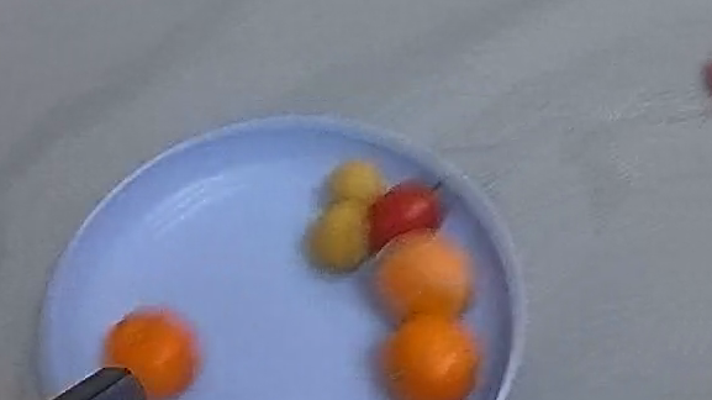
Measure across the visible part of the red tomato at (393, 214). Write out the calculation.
Real size ≈ 3.1 cm
Endpoints: (369, 224), (438, 197)
Size in the image = sqrt((438 - 369)^2 + (224 - 197)^2) = 74 px
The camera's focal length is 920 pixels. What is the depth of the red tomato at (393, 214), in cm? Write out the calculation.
Depth = focal length * real size / size in the image = 920 * 3.1 / 74 = 38.5 cm
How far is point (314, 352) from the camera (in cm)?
36.7
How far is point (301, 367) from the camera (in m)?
0.36
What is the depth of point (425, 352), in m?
0.34
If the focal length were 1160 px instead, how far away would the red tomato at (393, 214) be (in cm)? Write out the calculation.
Depth = focal length * real size / size in the image = 1160 * 3.1 / 74 = 48.6 cm
